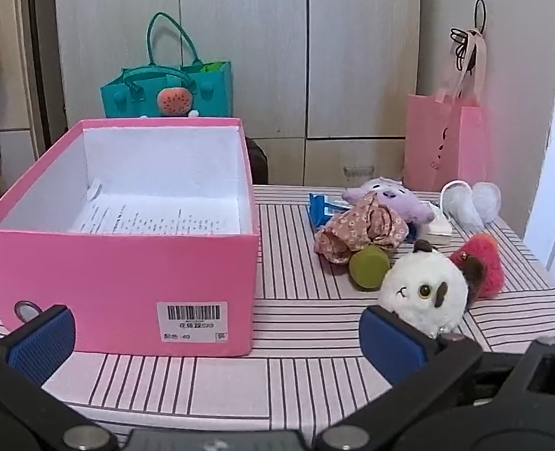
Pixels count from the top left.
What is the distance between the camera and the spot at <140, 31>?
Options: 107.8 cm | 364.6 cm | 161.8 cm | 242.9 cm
107.8 cm
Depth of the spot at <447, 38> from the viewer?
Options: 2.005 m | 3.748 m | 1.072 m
1.072 m
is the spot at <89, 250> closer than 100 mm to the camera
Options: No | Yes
No
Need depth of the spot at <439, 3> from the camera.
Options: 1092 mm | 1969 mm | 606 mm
1092 mm
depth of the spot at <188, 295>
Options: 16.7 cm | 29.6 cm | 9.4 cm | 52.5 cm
29.6 cm
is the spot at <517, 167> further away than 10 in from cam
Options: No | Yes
Yes
